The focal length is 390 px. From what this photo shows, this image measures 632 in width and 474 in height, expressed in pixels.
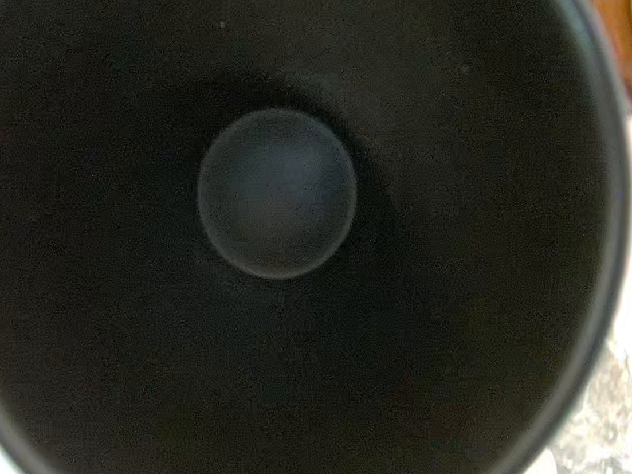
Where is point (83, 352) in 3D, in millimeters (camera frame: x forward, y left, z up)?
(64, 39, -18)

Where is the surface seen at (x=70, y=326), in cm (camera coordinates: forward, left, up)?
(6.4, 4.1, -1.4)

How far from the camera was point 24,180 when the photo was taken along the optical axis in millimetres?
59

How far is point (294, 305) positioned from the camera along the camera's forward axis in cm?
12.5

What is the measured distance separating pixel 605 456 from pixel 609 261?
0.27 metres

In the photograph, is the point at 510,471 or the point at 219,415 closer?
the point at 510,471

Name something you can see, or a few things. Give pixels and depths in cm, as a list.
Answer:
- brown disc [616, 7]: 21.0 cm

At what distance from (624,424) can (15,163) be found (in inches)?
12.75

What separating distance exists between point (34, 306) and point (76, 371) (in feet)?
0.04

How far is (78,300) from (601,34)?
0.286 feet

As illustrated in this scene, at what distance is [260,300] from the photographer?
125mm

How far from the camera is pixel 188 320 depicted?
0.310ft

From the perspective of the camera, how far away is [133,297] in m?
0.08

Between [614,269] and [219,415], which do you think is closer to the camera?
[614,269]

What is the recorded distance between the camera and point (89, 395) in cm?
6.1

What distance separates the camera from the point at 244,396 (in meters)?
0.08

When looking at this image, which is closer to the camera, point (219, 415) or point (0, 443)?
point (0, 443)

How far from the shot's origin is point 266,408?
8.2cm
